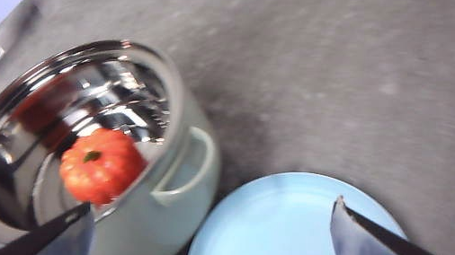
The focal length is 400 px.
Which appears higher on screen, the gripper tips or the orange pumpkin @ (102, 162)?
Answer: the orange pumpkin @ (102, 162)
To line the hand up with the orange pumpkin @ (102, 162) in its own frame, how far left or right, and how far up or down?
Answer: 4.1 inches left; 3.6 inches down
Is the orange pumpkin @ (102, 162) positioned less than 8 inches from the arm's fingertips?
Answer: no
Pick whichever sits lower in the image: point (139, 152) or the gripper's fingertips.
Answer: the gripper's fingertips
